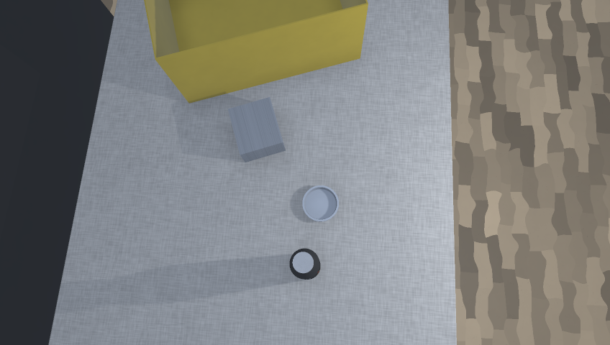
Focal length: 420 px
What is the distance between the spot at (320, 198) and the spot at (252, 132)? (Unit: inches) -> 6.7 inches
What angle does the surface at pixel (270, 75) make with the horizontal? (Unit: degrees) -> 90°
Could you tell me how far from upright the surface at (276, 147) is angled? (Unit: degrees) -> 1°
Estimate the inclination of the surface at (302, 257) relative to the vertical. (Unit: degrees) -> 90°
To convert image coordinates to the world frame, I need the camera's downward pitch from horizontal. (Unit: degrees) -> 75°
